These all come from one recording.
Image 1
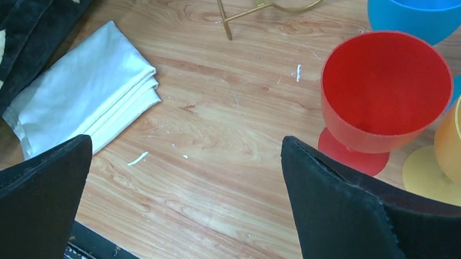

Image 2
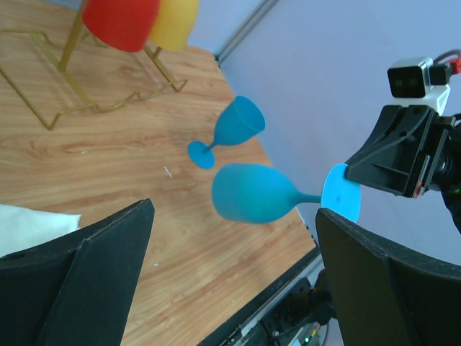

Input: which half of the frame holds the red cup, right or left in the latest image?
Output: left
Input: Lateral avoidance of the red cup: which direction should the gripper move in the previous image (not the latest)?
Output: left
